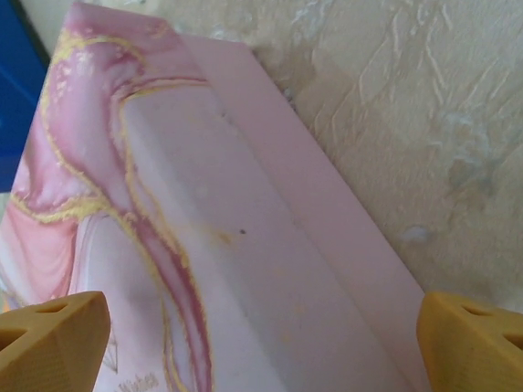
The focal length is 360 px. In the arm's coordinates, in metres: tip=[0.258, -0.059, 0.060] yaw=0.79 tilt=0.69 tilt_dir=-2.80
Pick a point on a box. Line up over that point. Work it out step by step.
Box: at (227, 237)
Going straight down, the gripper lands at: (263, 308)
Error right in the image ≈ -0.005 m
Error up in the image ≈ 0.022 m
Image right, in the arm's axes = (cos(yaw), sin(yaw)) = (cos(0.79), sin(0.79)) = (0.704, 0.710)
Image up, in the arm's axes = (-sin(yaw), cos(yaw)) = (-0.710, 0.704)
Move = error right × image right + error up × image up = -0.005 × (0.704, 0.710) + 0.022 × (-0.710, 0.704) = (-0.019, 0.012) m
New position = tip + move = (0.258, -0.059) + (-0.019, 0.012) = (0.239, -0.047) m
Length of the move = √((-0.019)² + 0.012²) = 0.022 m
Lined up before the move (within 0.02 m)? 0.022 ≥ 0.02, so no
